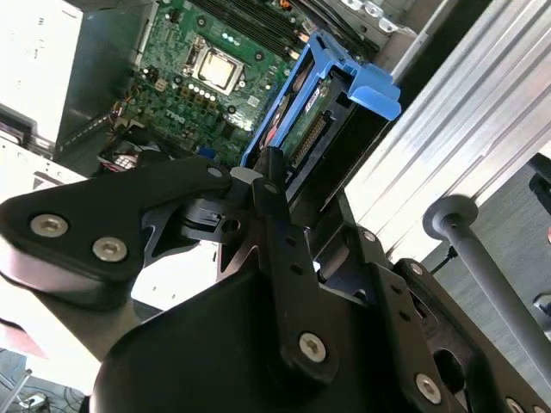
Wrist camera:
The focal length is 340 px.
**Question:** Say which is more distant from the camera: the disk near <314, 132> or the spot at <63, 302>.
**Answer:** disk near <314, 132>

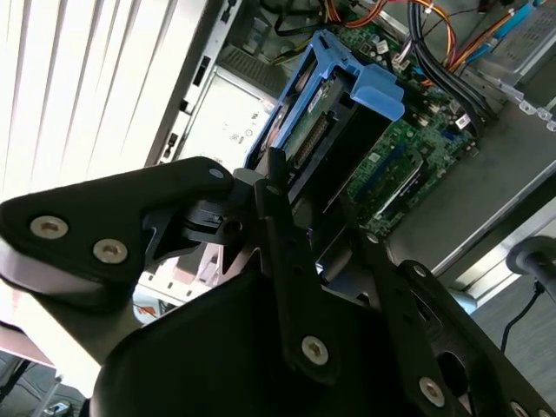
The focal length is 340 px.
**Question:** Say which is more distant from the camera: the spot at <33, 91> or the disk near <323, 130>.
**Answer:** spot at <33, 91>

